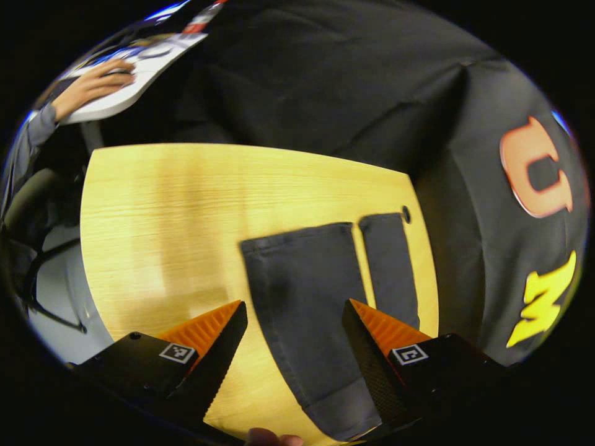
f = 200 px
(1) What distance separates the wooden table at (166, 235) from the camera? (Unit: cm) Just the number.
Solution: 15.7
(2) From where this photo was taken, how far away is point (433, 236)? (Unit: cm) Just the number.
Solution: 56.5
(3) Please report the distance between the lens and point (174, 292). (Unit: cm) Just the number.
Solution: 14.5
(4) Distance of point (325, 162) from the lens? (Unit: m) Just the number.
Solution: 0.319
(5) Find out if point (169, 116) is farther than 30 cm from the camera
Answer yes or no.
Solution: Yes.
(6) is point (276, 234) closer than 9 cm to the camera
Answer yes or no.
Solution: No.
